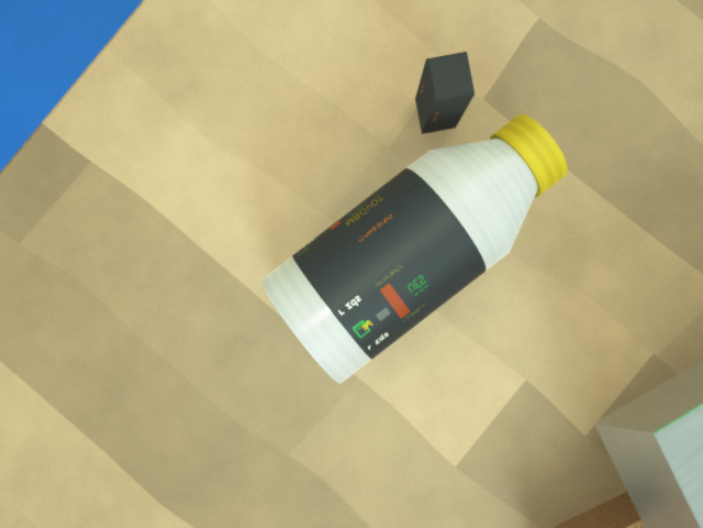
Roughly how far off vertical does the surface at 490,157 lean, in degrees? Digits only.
53

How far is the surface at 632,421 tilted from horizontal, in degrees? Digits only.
90

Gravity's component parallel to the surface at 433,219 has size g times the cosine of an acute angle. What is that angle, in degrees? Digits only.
84

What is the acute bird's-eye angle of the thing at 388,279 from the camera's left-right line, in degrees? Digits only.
38

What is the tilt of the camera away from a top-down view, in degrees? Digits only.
3

